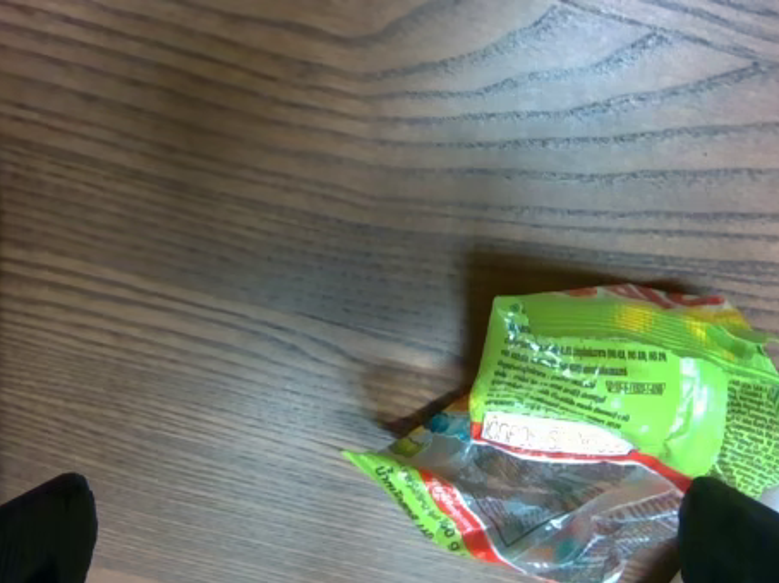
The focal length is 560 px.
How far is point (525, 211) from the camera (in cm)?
19.5
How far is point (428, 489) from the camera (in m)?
0.202
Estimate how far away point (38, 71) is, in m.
0.187
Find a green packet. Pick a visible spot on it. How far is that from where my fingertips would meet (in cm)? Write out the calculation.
Where the fingertips would meet: at (374, 507), depth ~ 9.5 cm
Green packet: at (630, 400), depth ~ 16.3 cm
Ahead = object depth - fingertip depth = 16.3 - 9.5 = 6.8 cm
Right of the fingertips ~ 7.5 cm
Down from the fingertips ~ -0.7 cm
Total distance = sqrt(ahead**2 + right**2 + down**2) = sqrt(6.8**2 + 7.5**2 + (-0.7)**2) = 10.1 cm
